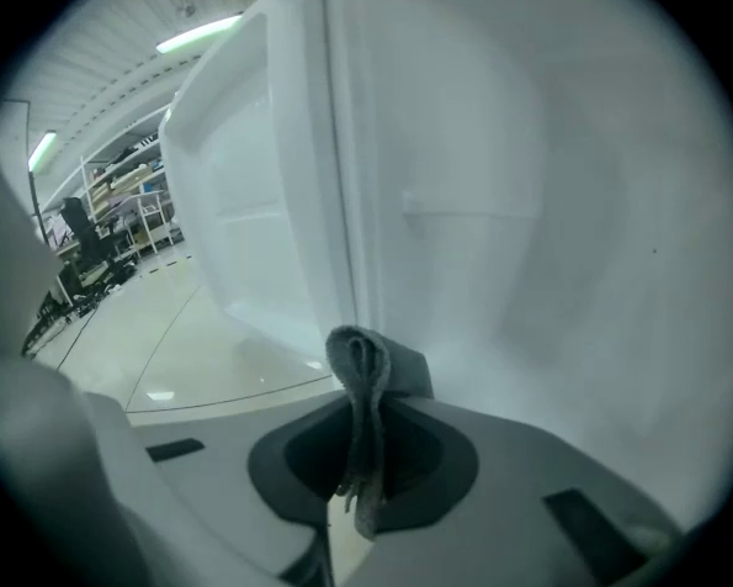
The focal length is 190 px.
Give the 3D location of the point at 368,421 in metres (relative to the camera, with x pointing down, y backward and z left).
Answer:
(0.065, -0.083, -0.001)

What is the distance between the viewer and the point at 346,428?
0.079 metres

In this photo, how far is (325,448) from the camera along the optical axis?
0.067 m

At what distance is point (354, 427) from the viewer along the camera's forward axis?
8.3cm

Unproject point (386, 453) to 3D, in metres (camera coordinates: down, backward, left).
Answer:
(0.085, -0.080, -0.010)

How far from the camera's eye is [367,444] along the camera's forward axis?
0.267ft

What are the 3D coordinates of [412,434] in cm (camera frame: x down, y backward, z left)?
(6.0, -6.7, -1.9)

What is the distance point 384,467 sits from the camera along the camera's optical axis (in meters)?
0.080

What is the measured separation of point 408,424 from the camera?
0.225 feet

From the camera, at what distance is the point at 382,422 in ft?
0.270

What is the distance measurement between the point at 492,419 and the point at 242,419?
0.325 feet

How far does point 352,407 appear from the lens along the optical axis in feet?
0.273

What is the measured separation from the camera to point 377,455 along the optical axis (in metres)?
0.081
